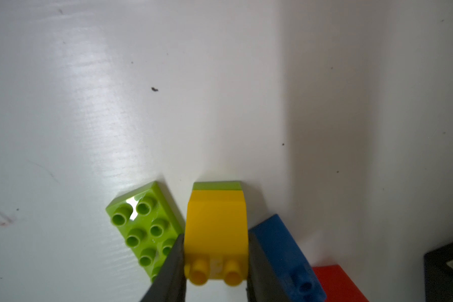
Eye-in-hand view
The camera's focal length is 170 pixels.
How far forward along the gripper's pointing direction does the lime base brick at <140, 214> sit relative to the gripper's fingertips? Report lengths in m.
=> 0.012 m
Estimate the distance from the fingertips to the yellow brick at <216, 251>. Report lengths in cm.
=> 1.5 cm
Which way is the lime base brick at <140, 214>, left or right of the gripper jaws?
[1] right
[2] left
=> [2]
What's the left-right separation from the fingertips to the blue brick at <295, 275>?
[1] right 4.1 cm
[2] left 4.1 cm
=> [1]
